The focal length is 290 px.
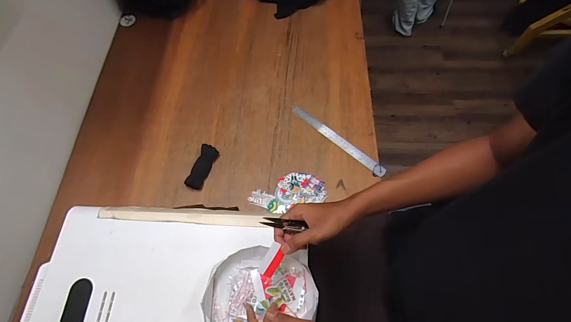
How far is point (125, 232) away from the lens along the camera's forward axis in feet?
1.946

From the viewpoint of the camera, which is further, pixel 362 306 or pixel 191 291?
pixel 362 306

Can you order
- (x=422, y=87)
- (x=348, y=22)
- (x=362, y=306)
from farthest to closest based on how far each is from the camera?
(x=422, y=87) → (x=348, y=22) → (x=362, y=306)

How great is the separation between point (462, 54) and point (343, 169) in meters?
1.826

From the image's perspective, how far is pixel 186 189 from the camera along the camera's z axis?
80.3 cm

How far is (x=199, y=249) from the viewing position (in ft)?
1.929

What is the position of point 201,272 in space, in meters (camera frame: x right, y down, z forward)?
(-0.163, 0.218, 0.574)

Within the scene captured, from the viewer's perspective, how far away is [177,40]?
1.049 m

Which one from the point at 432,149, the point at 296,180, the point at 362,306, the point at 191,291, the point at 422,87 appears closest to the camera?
the point at 191,291

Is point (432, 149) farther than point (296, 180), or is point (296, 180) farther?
point (432, 149)

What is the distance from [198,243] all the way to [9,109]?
2.279 ft

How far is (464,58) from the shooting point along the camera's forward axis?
2060 millimetres

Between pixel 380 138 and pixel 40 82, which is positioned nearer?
pixel 40 82

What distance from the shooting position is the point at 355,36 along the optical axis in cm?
106.4

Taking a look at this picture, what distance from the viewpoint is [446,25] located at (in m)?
2.187

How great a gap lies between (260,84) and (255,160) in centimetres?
27.3

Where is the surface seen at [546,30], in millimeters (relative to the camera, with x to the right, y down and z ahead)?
(1618, -805, 1824)

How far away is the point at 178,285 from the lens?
1.850 ft

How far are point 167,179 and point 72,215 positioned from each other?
25.4 cm

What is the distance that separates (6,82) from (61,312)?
2.101ft

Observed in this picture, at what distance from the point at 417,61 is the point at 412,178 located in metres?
1.839

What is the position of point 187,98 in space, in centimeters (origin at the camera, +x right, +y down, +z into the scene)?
(-31.4, -20.0, 94.0)

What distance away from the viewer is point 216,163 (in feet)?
2.751
